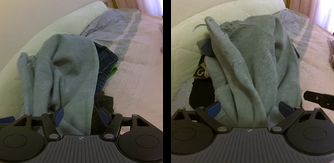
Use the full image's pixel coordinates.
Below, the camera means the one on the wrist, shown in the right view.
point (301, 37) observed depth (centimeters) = 54.2
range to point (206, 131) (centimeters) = 5.5
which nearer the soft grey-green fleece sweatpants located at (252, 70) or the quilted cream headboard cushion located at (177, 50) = soft grey-green fleece sweatpants
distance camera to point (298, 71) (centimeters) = 26.6
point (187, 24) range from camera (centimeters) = 27.6
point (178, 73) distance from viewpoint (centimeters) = 30.5
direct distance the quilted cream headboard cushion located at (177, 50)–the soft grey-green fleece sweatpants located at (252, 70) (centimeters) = 33.1
